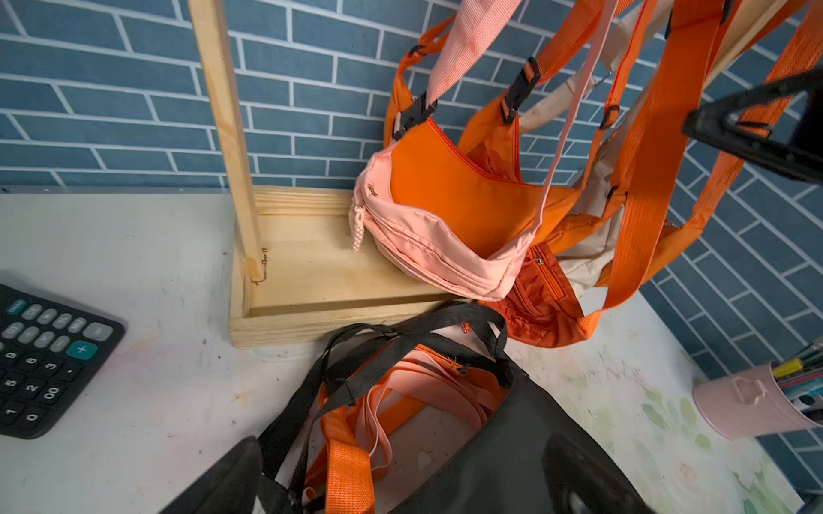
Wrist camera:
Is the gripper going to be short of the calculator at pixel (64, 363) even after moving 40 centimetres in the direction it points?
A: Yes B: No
B
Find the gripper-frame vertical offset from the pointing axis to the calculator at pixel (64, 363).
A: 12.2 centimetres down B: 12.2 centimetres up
A
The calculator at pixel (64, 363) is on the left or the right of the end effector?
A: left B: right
A
